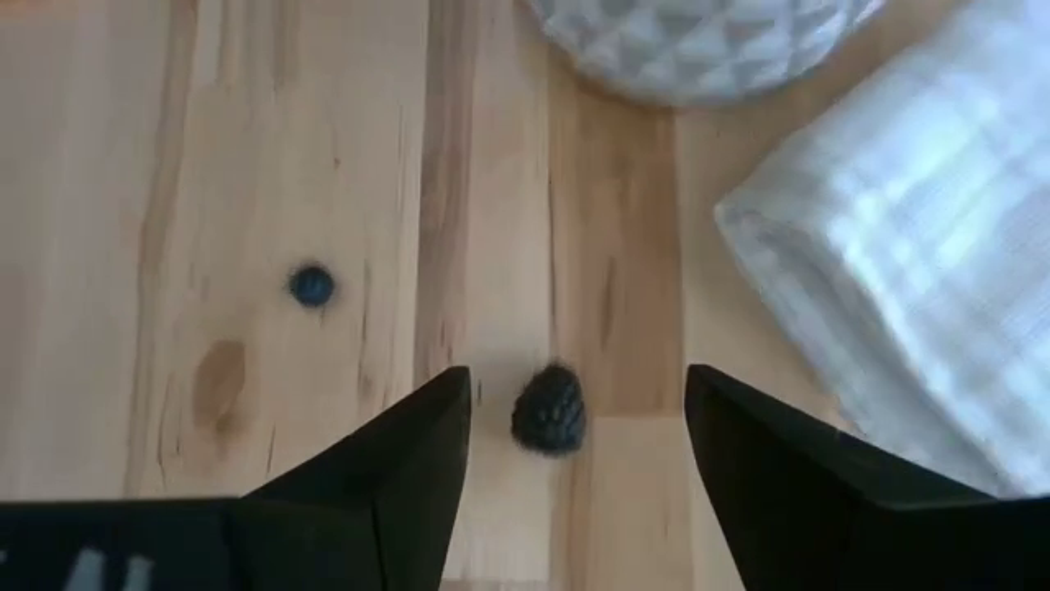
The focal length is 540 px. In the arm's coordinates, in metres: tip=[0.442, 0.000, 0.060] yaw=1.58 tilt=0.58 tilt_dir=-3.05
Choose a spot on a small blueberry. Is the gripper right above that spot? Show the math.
Small blueberry: at (309, 286)
Going straight down, the gripper lands at: (580, 395)
Gap right in the image ≈ -0.087 m
Gap up in the image ≈ 0.035 m
Image right, in the arm's axes = (cos(yaw), sin(yaw)) = (cos(1.58), sin(1.58)) = (-0.009, 1.000)
Image up, in the arm's axes = (-sin(yaw), cos(yaw)) = (-1.000, -0.009)
Move = gap right × image right + gap up × image up = -0.087 × (-0.009, 1.000) + 0.035 × (-1.000, -0.009) = (-0.034, -0.087) m
Goal = tip + move = (0.442, 0.000) + (-0.034, -0.087) = (0.408, -0.087) m
Length of the move = √((-0.034)² + (-0.087)²) = 0.093 m
Lined up (within 0.02 m)? 0.093 ≥ 0.02, so no
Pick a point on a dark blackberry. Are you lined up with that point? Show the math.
Dark blackberry: at (550, 409)
Going straight down, the gripper lands at: (580, 395)
Gap right in the image ≈ -0.009 m
Gap up in the image ≈ -0.004 m
Image right, in the arm's axes = (cos(yaw), sin(yaw)) = (cos(1.58), sin(1.58)) = (-0.009, 1.000)
Image up, in the arm's axes = (-sin(yaw), cos(yaw)) = (-1.000, -0.009)
Move = gap right × image right + gap up × image up = -0.009 × (-0.009, 1.000) + (-0.004) × (-1.000, -0.009) = (0.004, -0.009) m
Goal = tip + move = (0.442, 0.000) + (0.004, -0.009) = (0.446, -0.009) m
Length of the move = √(0.004² + (-0.009)²) = 0.010 m
Lined up (within 0.02 m)? 0.010 < 0.02, so yes
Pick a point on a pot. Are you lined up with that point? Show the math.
Pot: at (698, 40)
Going straight down, the gripper lands at: (580, 395)
Gap right in the image ≈ 0.032 m
Gap up in the image ≈ 0.093 m
Image right, in the arm's axes = (cos(yaw), sin(yaw)) = (cos(1.58), sin(1.58)) = (-0.009, 1.000)
Image up, in the arm's axes = (-sin(yaw), cos(yaw)) = (-1.000, -0.009)
Move = gap right × image right + gap up × image up = 0.032 × (-0.009, 1.000) + 0.093 × (-1.000, -0.009) = (-0.093, 0.031) m
Goal = tip + move = (0.442, 0.000) + (-0.093, 0.031) = (0.349, 0.031) m
Length of the move = √((-0.093)² + 0.031²) = 0.098 m
Lined up (within 0.02 m)? 0.098 ≥ 0.02, so no
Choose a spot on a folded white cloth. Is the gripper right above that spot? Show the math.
Folded white cloth: at (919, 261)
Going straight down, the gripper lands at: (580, 395)
Gap right in the image ≈ 0.095 m
Gap up in the image ≈ 0.036 m
Image right, in the arm's axes = (cos(yaw), sin(yaw)) = (cos(1.58), sin(1.58)) = (-0.009, 1.000)
Image up, in the arm's axes = (-sin(yaw), cos(yaw)) = (-1.000, -0.009)
Move = gap right × image right + gap up × image up = 0.095 × (-0.009, 1.000) + 0.036 × (-1.000, -0.009) = (-0.037, 0.095) m
Goal = tip + move = (0.442, 0.000) + (-0.037, 0.095) = (0.405, 0.095) m
Length of the move = √((-0.037)² + 0.095²) = 0.102 m
Lined up (within 0.02 m)? 0.102 ≥ 0.02, so no
